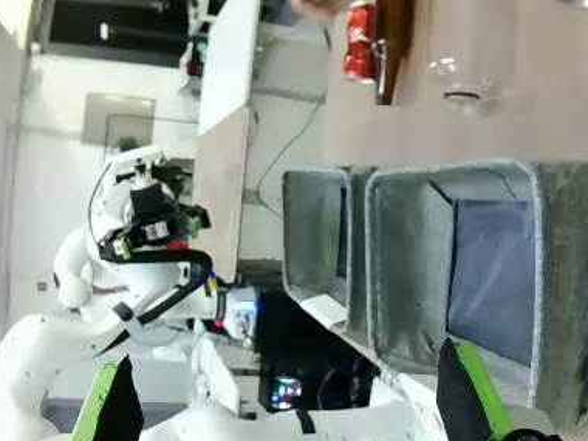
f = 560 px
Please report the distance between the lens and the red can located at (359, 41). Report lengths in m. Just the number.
0.876
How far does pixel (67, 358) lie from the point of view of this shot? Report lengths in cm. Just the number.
101.8
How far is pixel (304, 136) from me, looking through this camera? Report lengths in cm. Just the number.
218.6
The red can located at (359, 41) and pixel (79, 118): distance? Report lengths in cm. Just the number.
498.5
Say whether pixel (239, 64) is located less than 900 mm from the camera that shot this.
no
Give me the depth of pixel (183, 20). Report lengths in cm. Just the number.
553.3
